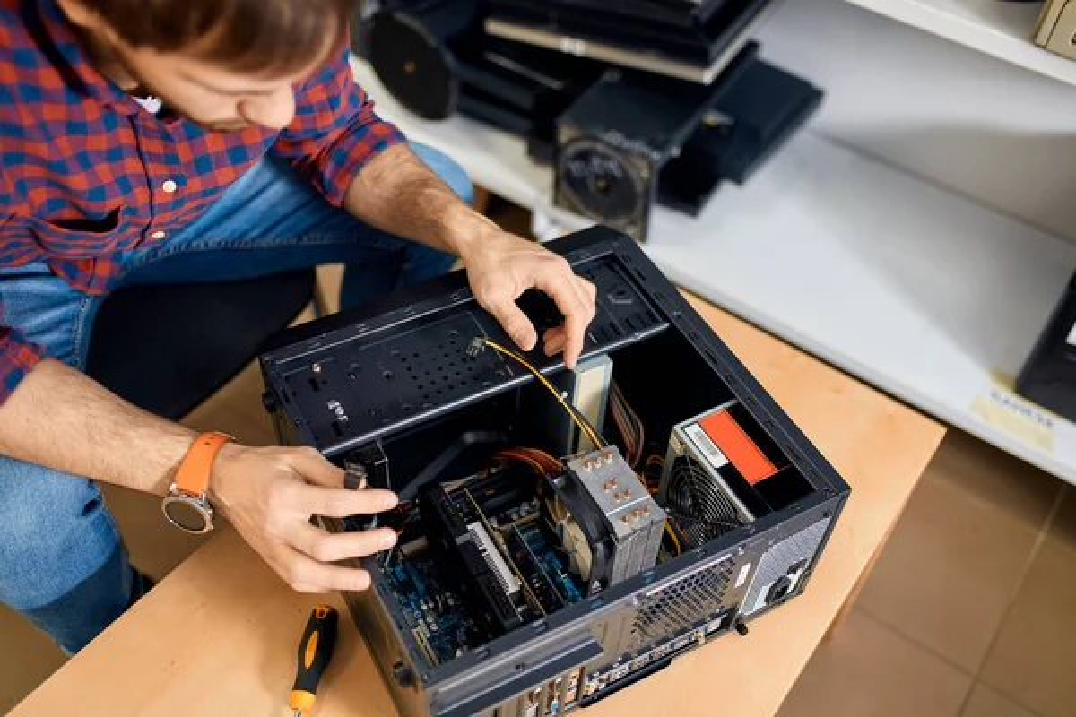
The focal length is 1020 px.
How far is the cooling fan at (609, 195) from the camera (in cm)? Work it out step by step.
Edges: (554, 163), (650, 203)
Physical size ~ 15.5 cm
Size in the image = sqrt((650 - 554)**2 + (203 - 163)**2) = 104 px
Depth = focal length * physical size / size in the image = 1020 * 15.5 / 104 = 152.0 cm
